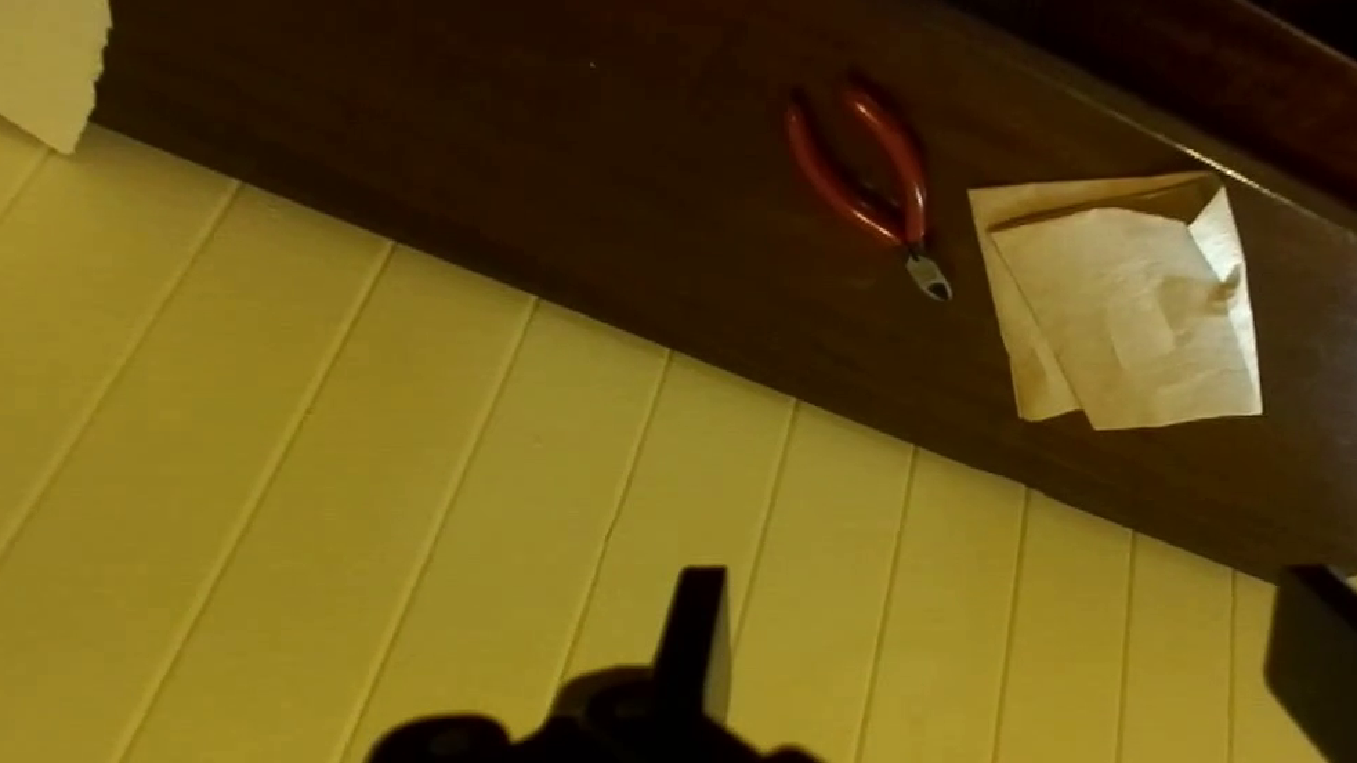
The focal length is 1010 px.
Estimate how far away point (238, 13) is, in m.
0.429
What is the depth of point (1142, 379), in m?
0.513
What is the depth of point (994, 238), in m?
0.445
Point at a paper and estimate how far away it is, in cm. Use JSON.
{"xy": [1115, 268], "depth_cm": 44.8}
